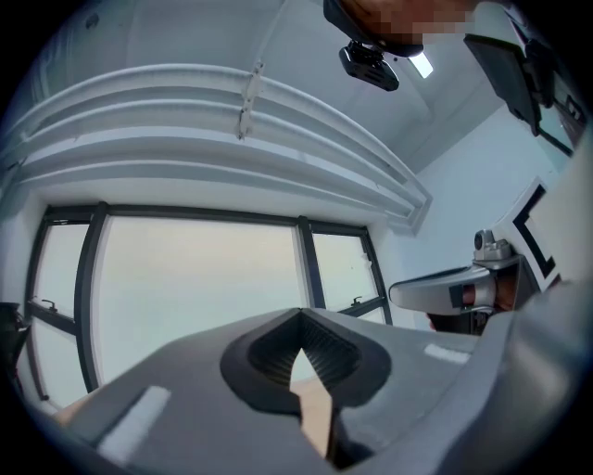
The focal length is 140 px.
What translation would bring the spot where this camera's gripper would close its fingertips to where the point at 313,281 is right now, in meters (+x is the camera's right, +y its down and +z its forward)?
(0.104, 0.266, 0.886)

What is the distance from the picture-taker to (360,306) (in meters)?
1.142

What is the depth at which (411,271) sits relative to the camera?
137.8 centimetres

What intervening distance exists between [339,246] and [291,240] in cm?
49.4

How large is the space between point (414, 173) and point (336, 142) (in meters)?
1.475

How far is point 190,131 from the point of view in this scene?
57.0cm

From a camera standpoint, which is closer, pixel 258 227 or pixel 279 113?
pixel 258 227

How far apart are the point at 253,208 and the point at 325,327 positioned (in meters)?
1.021

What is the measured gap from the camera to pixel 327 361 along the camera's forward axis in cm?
7.4

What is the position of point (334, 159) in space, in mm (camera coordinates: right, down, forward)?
(263, -567, 910)

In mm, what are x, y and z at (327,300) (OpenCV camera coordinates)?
(232, 493, 1045)

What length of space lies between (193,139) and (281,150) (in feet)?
1.874

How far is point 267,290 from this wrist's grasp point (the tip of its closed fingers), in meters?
0.876

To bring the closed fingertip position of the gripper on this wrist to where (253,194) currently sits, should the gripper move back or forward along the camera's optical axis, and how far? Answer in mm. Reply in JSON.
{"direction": "forward", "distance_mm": 741}

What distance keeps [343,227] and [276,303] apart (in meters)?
0.976

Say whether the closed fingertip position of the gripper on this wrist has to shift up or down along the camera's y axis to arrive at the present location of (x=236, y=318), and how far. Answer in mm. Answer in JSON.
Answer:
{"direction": "down", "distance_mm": 440}

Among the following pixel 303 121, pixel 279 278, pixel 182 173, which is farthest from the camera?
pixel 303 121

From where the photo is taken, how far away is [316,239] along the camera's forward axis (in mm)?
1219

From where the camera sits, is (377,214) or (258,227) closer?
(258,227)

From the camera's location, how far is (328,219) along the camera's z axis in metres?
1.329

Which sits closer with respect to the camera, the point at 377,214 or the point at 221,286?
the point at 221,286

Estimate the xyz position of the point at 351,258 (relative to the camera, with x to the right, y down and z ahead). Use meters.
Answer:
(0.535, 0.205, 1.346)

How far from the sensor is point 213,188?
73.7 centimetres

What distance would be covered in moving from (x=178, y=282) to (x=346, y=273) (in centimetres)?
130.9

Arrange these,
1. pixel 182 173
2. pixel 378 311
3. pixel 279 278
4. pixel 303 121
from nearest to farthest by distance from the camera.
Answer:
pixel 182 173 < pixel 279 278 < pixel 378 311 < pixel 303 121

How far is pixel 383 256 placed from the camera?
4.603ft

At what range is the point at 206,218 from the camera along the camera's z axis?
0.892 m
